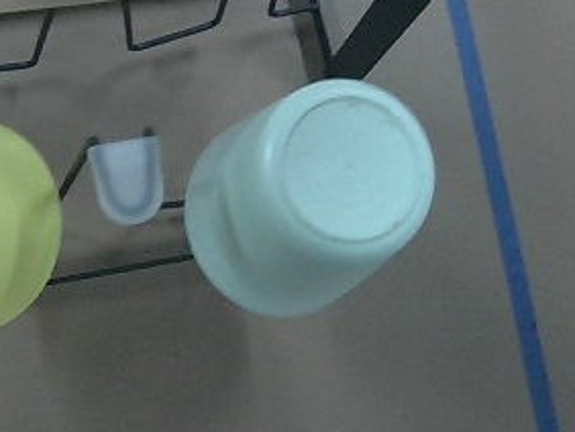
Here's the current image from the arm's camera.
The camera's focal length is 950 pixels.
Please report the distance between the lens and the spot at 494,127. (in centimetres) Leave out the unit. 47.2
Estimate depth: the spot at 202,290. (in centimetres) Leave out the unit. 43.4
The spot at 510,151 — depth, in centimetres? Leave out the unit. 47.1
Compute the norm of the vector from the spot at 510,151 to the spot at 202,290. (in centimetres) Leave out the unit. 16.5
